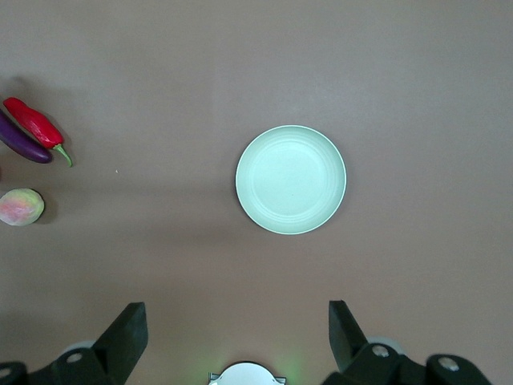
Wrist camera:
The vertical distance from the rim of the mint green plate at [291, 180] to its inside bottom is 1.5 cm.
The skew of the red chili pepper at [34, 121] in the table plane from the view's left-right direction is 46°.
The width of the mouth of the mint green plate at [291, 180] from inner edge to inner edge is 20.5 cm.
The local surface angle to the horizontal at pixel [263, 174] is 3°.
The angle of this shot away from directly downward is 10°.
